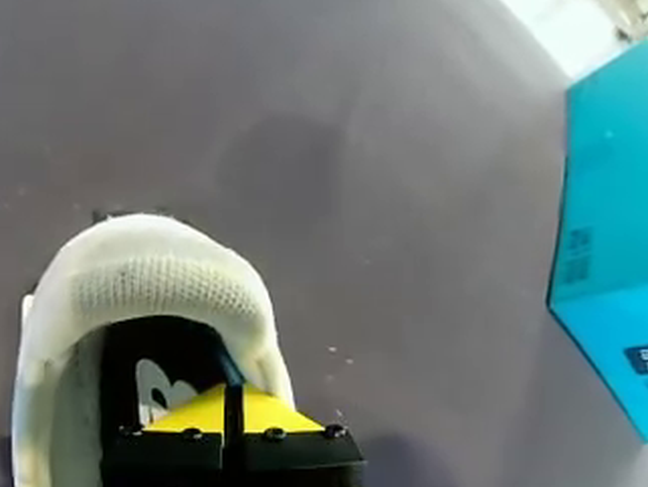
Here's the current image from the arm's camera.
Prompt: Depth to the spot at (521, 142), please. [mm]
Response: 335 millimetres

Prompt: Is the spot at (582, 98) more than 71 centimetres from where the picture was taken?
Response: Nope

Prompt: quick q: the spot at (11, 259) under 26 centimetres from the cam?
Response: Yep

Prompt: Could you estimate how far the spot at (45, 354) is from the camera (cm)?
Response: 7.8 centimetres

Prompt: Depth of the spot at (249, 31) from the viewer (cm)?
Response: 22.6 centimetres

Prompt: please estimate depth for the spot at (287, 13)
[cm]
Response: 24.4 centimetres

